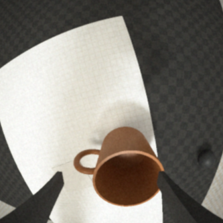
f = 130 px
The distance separating the mug seen at (124, 169) and the surface at (220, 53) is roughly 0.336 metres.
The z-distance from the camera to the tile seen at (73, 177) is 0.257 metres.
The surface at (70, 108) is at a depth of 0.239 metres.
From where the picture was taken, the mug seen at (124, 169) is about 0.243 metres away.
